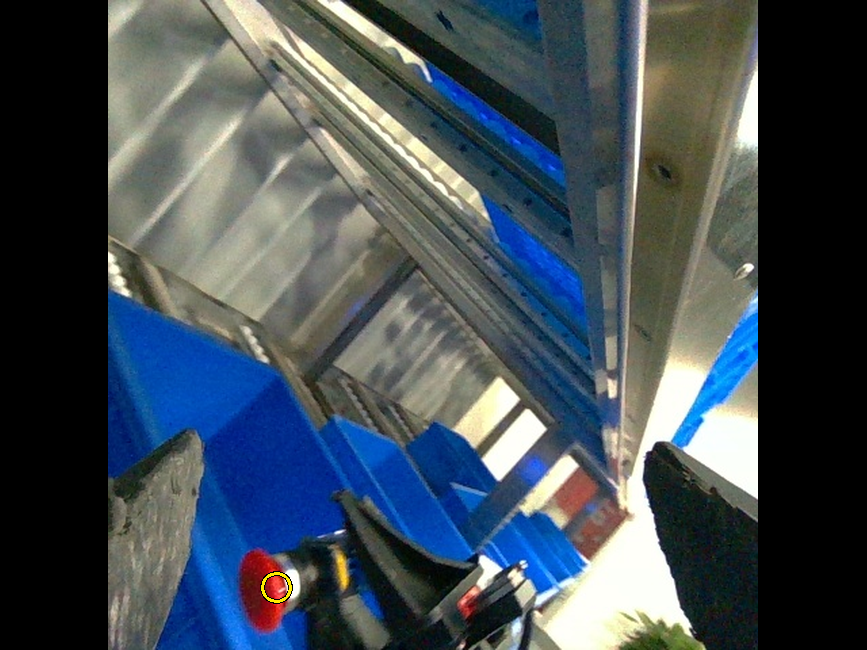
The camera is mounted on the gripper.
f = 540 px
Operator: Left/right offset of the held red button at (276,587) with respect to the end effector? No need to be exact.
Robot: Left: 59 mm
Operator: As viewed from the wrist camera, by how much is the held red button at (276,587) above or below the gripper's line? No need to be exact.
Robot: Down: 193 mm
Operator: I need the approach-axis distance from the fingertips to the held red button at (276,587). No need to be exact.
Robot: Approximately 105 mm
